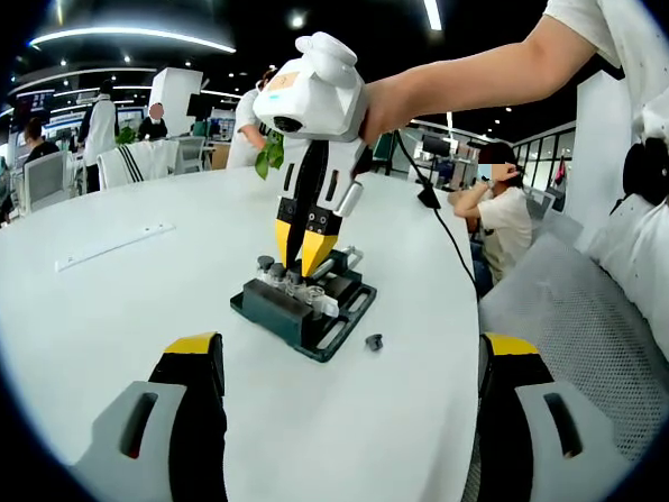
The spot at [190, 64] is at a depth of 368 cm.
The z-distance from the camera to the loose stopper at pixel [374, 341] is 23 cm.
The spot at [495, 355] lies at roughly 7 cm from the camera.
